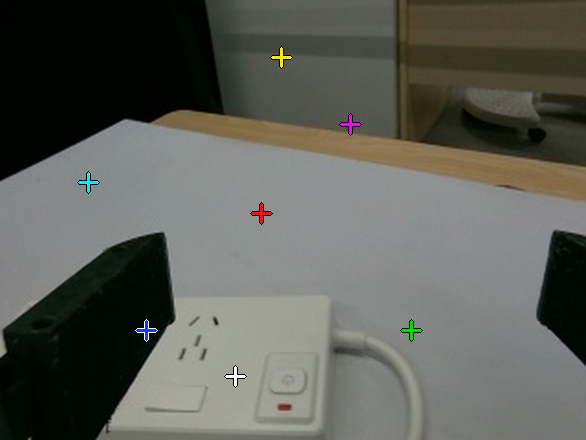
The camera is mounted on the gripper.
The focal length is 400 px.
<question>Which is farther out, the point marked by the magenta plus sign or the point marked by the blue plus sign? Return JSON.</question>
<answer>{"answer": "point marked by the magenta plus sign"}</answer>
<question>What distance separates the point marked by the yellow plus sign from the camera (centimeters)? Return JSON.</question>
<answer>{"answer_cm": 153.2}</answer>
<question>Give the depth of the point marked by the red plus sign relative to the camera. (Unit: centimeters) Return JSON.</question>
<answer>{"answer_cm": 37.3}</answer>
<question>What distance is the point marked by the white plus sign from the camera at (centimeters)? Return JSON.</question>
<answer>{"answer_cm": 21.2}</answer>
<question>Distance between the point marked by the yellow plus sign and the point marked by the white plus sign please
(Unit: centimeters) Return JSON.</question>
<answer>{"answer_cm": 149.7}</answer>
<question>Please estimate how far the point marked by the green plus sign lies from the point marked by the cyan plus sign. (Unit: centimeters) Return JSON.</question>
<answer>{"answer_cm": 40.3}</answer>
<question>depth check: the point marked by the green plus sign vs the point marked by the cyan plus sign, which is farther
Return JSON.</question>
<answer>{"answer": "point marked by the cyan plus sign"}</answer>
